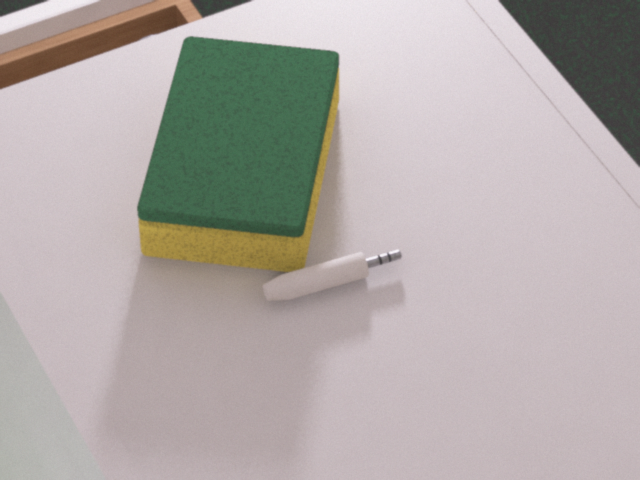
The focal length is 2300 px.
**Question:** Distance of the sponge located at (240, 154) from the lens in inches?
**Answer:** 32.5

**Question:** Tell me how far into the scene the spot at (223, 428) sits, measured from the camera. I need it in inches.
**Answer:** 30.6

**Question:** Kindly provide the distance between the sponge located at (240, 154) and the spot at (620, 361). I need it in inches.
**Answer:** 6.1

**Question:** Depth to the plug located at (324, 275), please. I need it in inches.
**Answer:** 31.9

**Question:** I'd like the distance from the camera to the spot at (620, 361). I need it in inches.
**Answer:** 31.3

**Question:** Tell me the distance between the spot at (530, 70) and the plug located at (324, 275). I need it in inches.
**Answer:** 5.4

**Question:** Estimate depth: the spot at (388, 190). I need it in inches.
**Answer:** 33.5

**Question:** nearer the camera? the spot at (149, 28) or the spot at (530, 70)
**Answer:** spot at (530, 70)

